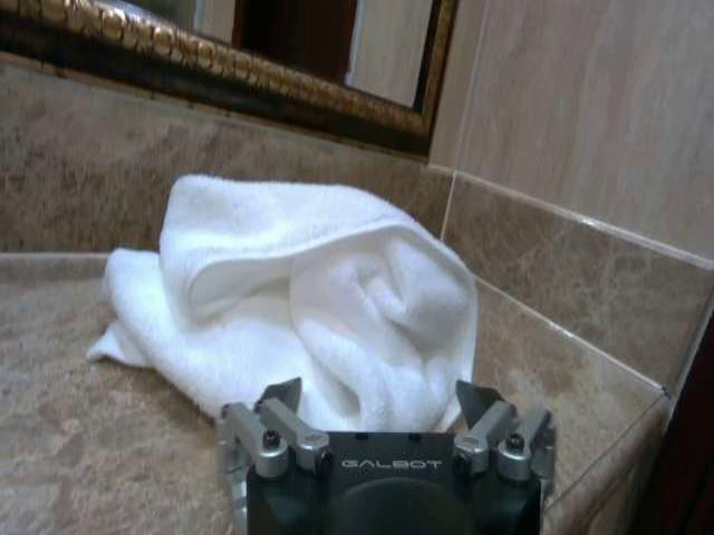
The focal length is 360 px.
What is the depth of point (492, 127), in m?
0.557
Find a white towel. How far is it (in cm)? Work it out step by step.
Location: (276, 281)
Endpoints: (105, 279), (476, 325)
Size in pixels = sqrt((476 - 105)**2 + (325 - 279)**2) = 374 px
Physical size ~ 25.9 cm
Depth = focal length * physical size / size in pixels = 360 * 25.9 / 374 = 24.9 cm
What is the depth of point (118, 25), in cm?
30.4
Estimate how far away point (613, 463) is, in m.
0.277
